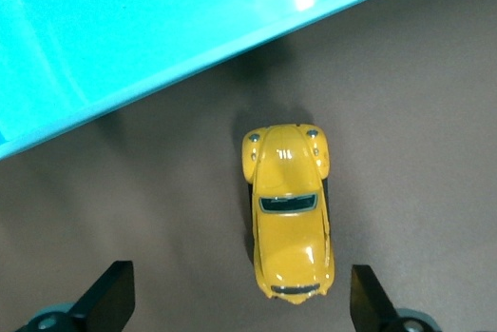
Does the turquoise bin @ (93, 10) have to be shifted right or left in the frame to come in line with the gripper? Right.
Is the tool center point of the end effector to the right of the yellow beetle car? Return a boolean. False
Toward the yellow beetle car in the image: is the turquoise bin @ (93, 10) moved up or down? Down.
